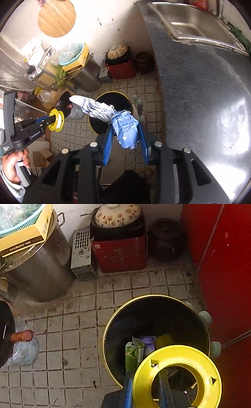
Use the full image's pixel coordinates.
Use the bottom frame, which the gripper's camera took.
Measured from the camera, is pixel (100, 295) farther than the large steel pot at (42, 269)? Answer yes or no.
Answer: yes
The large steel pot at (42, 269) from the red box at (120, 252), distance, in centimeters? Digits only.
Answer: 39.0
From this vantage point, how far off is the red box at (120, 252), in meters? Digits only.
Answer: 0.916
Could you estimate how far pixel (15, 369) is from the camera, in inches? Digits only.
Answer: 36.5
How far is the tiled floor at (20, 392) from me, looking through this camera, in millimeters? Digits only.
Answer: 872
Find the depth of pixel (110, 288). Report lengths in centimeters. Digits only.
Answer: 104.7
